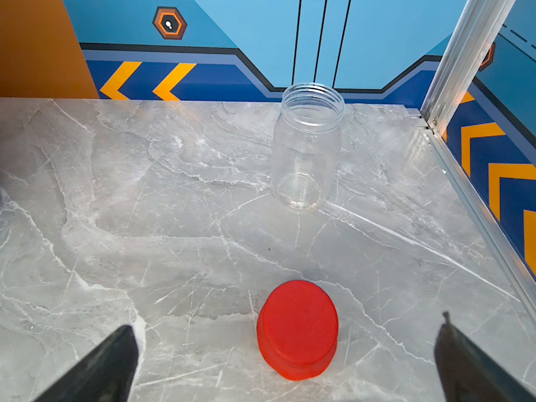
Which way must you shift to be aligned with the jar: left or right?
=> right
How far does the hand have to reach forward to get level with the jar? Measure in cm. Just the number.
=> 22
